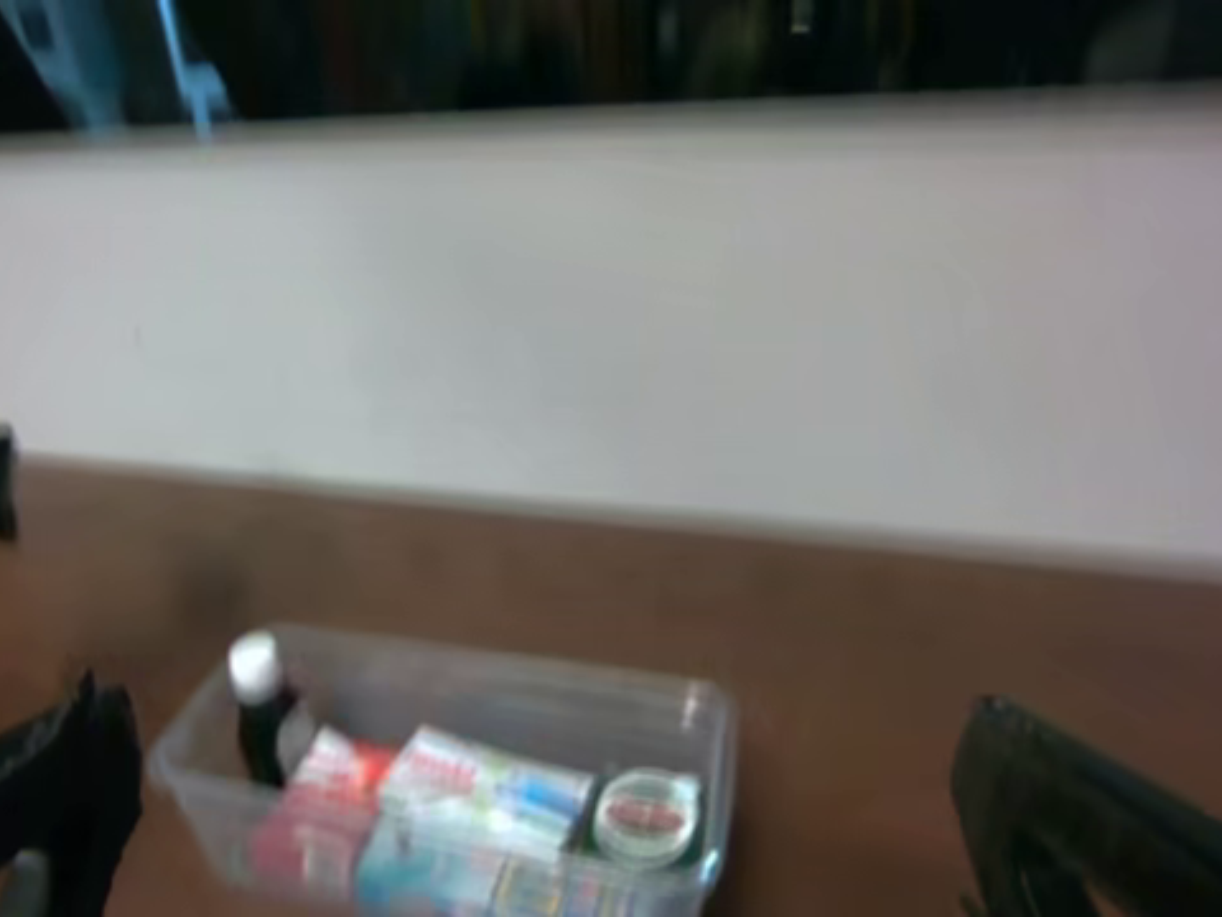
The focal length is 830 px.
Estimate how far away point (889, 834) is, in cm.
49.9
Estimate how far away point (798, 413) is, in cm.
75.5
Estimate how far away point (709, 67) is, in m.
0.67
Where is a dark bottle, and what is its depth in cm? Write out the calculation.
Position in the image: (273, 724)
Edge pixels: (239, 713), (305, 704)
Apparent span = √((305 - 239)² + (713 - 704)²) = 67 px
True span ≈ 4.0 cm
Distance = focal length · true span / apparent span = 830 · 4.0 / 67 = 49.6 cm
